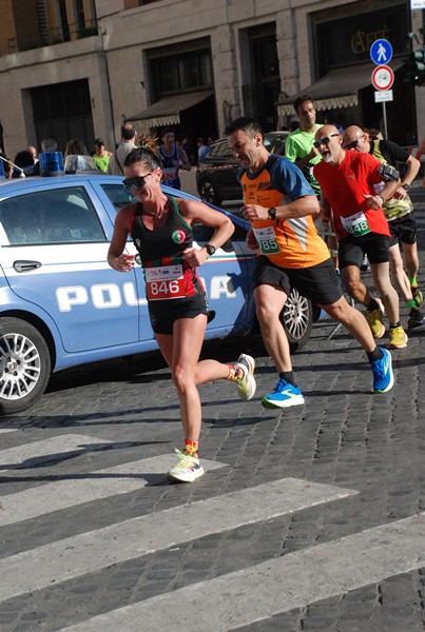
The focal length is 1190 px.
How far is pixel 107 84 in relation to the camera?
42688 mm

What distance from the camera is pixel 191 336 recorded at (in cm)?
647

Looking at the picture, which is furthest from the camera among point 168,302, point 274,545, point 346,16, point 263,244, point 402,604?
point 346,16

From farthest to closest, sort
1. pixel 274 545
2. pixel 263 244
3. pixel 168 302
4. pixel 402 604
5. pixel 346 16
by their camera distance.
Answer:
pixel 346 16 → pixel 263 244 → pixel 168 302 → pixel 274 545 → pixel 402 604

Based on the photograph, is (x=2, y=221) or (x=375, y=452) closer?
(x=375, y=452)

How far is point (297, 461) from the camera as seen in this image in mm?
6488

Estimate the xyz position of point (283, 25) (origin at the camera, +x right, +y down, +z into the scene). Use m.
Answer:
(2.10, -8.64, 35.28)

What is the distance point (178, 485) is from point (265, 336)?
1.79 metres

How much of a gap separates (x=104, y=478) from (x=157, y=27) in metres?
35.1

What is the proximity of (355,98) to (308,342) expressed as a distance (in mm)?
22878

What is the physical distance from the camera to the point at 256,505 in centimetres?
570

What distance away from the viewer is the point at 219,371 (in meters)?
6.98

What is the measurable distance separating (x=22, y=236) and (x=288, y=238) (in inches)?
77.9

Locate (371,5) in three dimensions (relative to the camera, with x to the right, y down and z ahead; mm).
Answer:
(4444, -8668, 33125)

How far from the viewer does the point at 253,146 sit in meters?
7.55

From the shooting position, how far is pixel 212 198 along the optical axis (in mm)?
29469

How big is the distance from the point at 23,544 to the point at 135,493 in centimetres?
84

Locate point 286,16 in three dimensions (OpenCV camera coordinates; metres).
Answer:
(2.18, -8.88, 35.12)

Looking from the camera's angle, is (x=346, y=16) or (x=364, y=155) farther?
(x=346, y=16)

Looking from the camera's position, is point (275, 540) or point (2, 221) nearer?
point (275, 540)

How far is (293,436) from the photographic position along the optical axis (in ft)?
23.3

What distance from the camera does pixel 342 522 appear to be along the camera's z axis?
5.32m

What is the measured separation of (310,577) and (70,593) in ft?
3.14
